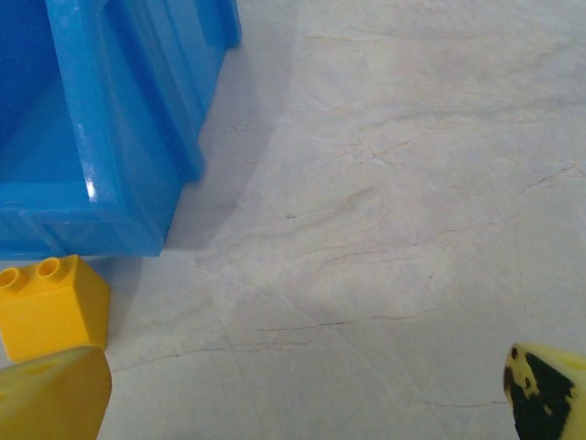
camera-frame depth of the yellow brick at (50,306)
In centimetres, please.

15.4 centimetres

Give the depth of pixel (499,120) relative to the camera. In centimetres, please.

22.3 centimetres

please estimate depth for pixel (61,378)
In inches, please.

3.1 inches

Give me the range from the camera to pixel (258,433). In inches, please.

5.6 inches

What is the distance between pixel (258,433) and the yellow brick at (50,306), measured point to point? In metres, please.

0.093 metres

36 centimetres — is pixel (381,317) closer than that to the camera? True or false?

True

